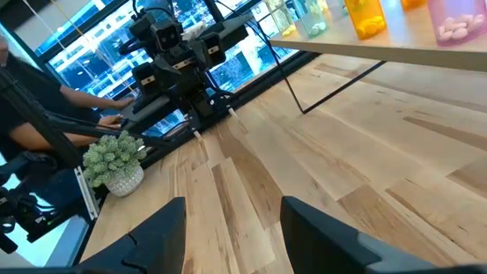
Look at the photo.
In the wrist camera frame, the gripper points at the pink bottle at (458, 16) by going up.
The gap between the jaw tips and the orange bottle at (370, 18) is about 8.4 inches.
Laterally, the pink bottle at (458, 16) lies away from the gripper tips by 5.0 inches right.
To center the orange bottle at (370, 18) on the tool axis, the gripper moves 4.6 inches right and 3.2 inches up.
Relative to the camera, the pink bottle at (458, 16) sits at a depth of 6.1 inches.
